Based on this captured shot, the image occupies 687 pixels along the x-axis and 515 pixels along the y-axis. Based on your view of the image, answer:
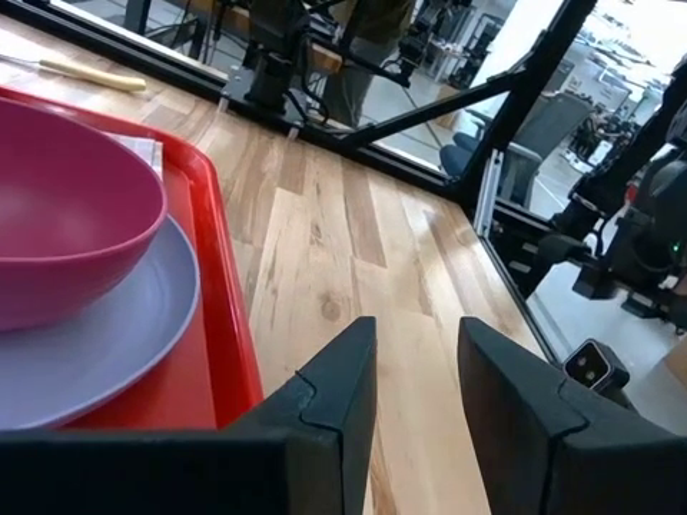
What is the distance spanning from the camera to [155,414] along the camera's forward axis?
0.254 metres

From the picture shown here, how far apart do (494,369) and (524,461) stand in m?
0.015

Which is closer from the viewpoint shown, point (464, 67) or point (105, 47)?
point (105, 47)

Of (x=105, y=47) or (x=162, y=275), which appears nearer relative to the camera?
(x=162, y=275)

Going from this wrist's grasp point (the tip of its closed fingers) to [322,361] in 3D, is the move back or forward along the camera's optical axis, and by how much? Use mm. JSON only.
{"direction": "back", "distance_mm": 26}

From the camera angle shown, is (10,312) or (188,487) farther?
(10,312)

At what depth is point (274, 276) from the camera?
1.344 ft

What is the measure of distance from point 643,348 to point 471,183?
289.0 centimetres

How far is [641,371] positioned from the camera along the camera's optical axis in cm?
264.9

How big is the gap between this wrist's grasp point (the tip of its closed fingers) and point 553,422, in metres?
0.051

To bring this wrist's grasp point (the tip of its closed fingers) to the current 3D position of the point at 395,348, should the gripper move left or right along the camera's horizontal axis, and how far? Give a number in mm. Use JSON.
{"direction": "right", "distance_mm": 26}

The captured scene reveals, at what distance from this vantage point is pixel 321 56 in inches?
67.19

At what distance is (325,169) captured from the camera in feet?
2.218

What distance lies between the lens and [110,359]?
0.257 meters

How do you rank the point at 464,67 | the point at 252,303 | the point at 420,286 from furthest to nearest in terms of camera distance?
the point at 464,67, the point at 420,286, the point at 252,303

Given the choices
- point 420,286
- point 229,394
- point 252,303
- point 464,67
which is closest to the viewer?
point 229,394

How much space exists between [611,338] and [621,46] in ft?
10.144

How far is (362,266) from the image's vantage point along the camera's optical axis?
1.602 feet

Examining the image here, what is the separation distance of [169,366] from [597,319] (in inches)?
131.22

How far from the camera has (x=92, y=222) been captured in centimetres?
29.7

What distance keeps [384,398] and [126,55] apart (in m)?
0.614

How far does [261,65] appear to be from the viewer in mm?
691

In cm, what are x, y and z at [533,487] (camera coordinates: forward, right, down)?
(6.3, 2.7, 3.3)

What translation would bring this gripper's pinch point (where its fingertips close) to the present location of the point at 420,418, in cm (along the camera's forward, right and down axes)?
(22.6, 3.7, 9.8)

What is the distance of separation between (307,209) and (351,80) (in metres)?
1.417

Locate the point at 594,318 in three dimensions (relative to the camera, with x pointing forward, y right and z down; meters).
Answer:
(3.025, 1.715, 0.415)

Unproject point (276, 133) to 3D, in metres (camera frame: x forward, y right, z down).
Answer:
(0.718, -0.100, -0.189)
